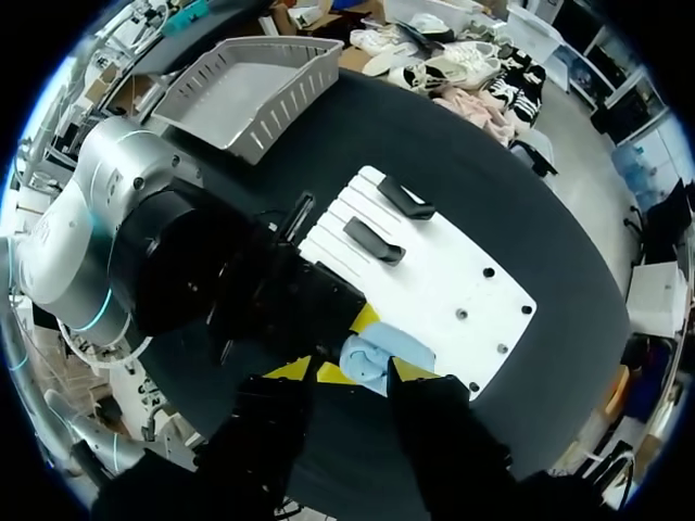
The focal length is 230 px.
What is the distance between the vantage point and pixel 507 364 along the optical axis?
0.240 metres

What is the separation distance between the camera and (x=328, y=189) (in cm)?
27.6

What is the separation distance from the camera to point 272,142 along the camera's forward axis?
28.4 centimetres

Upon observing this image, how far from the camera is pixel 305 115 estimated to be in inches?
11.35

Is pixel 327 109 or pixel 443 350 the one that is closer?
pixel 443 350

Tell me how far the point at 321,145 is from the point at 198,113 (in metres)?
0.337

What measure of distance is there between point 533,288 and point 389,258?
8.49 inches

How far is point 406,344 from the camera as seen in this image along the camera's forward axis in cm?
12.3

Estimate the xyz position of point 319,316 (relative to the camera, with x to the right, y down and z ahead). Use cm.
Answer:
(-1.9, 2.6, 13.4)

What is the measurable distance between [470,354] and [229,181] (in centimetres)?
41.1

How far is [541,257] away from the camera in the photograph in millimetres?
244

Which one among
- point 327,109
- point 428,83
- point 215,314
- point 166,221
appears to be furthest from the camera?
point 428,83

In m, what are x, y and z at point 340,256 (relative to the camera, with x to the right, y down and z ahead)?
(-0.014, -0.018, 0.262)

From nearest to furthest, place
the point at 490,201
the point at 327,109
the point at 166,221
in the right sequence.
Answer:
the point at 166,221 < the point at 490,201 < the point at 327,109

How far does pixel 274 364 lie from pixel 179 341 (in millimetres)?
183

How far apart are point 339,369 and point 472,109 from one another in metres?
0.666

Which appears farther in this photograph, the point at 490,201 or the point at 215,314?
the point at 490,201

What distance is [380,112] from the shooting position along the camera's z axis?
277 millimetres

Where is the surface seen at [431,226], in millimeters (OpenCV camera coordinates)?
(93, -54, 254)

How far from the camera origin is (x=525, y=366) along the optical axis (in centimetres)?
23.7

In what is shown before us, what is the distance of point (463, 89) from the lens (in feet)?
1.619

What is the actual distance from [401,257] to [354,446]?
10.46 inches

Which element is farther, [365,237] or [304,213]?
[365,237]
